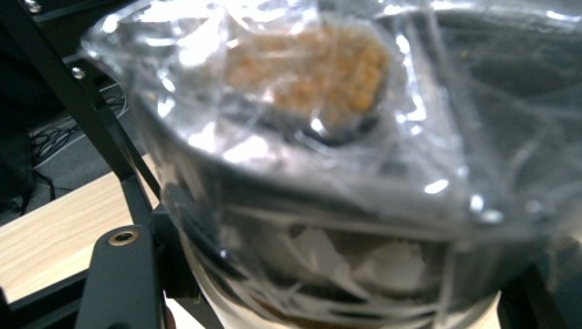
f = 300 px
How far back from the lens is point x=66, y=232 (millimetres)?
335
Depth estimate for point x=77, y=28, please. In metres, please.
0.229
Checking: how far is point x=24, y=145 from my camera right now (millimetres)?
1661
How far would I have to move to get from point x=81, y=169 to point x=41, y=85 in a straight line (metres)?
0.667
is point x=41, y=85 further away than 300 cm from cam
no
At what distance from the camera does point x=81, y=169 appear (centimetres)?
152.8
